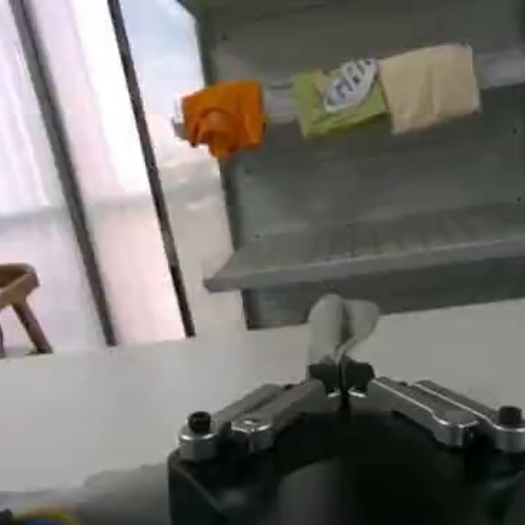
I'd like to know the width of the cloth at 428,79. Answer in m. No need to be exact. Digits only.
0.19
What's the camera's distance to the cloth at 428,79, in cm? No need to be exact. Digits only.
98
